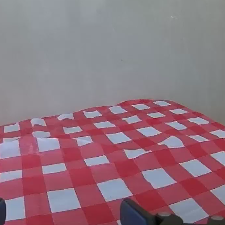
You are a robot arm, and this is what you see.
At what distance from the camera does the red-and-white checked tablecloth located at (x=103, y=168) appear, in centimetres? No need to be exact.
30 cm

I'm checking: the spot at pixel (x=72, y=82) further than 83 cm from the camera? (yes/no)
No

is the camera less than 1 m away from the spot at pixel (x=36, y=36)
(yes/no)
Yes

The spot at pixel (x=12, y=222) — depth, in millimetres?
201 mm

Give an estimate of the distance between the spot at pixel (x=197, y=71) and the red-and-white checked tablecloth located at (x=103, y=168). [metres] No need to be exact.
0.45 m

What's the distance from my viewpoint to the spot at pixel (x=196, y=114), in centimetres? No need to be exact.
48 cm

